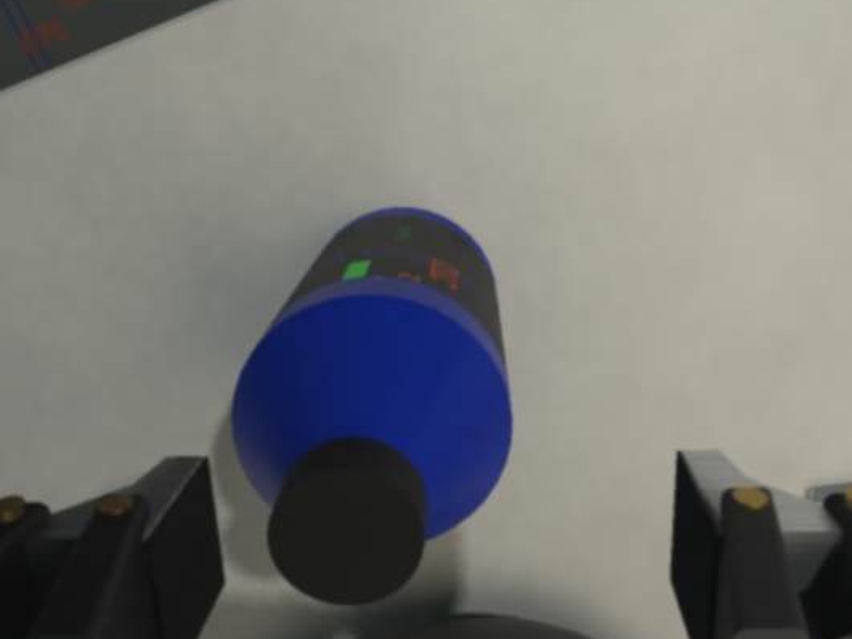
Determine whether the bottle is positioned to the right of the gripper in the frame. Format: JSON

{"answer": false}

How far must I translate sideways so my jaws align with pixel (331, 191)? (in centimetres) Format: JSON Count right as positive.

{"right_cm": -5.1}

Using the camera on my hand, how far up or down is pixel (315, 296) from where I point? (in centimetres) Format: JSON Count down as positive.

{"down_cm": -1.5}

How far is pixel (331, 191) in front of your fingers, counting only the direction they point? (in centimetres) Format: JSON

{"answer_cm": 17.3}

